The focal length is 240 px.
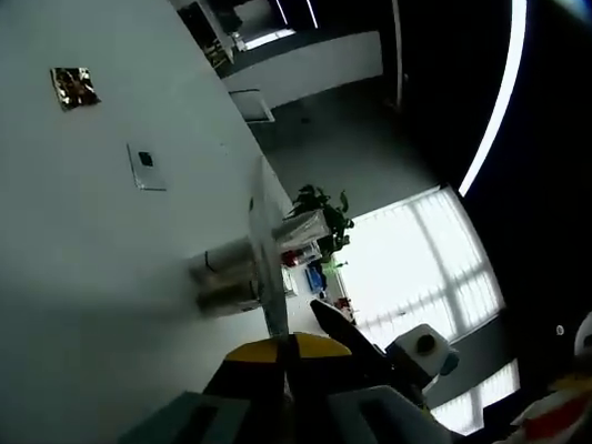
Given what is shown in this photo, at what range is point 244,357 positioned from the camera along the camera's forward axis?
83 millimetres

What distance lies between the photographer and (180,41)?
518 millimetres

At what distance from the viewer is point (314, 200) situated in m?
1.123

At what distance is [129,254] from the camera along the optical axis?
0.189 m

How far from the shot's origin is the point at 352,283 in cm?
248.2

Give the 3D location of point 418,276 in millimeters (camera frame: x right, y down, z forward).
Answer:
(1367, 598, 2307)

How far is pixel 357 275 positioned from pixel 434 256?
0.955 m

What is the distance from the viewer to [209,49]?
2.428 m

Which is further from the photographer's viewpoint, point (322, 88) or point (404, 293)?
point (322, 88)

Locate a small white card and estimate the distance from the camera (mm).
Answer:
(147, 164), 263 mm

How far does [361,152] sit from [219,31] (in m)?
2.389

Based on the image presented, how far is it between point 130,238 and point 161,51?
480 mm

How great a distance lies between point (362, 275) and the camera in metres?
2.487

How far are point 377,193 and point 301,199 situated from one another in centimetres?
186.9

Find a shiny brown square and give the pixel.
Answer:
[73,87]

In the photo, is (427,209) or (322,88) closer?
(427,209)

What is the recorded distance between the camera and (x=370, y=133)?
10.305 ft

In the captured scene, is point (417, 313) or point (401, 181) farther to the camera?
point (401, 181)

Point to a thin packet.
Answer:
(266, 252)

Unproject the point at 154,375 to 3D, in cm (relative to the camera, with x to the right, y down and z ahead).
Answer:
(-12.8, 14.3, 15.3)
